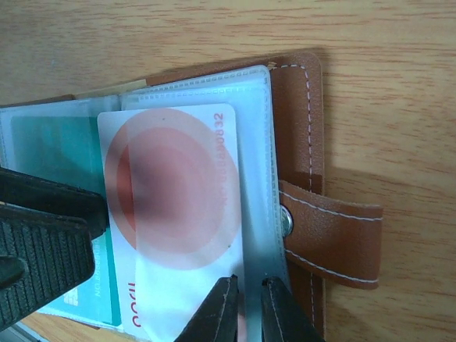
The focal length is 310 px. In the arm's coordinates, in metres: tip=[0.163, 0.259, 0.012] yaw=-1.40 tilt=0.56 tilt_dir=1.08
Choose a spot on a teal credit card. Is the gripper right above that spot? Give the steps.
Teal credit card: at (56, 148)
Where the gripper would land: (249, 293)
Gap right in the picture ~ -0.085 m
Gap up in the picture ~ 0.045 m
Picture right, in the arm's axes = (cos(yaw), sin(yaw)) = (cos(-1.40), sin(-1.40)) = (0.170, -0.985)
Picture up, in the arm's axes = (-sin(yaw), cos(yaw)) = (0.985, 0.170)
Move = gap right * picture right + gap up * picture up = -0.085 * (0.170, -0.985) + 0.045 * (0.985, 0.170) = (0.030, 0.091) m
New position = tip + move = (0.163, 0.259) + (0.030, 0.091) = (0.193, 0.350) m
Length of the move = sqrt(0.030**2 + 0.091**2) = 0.096 m
Lined up (within 0.02 m)? 0.096 >= 0.02, so no
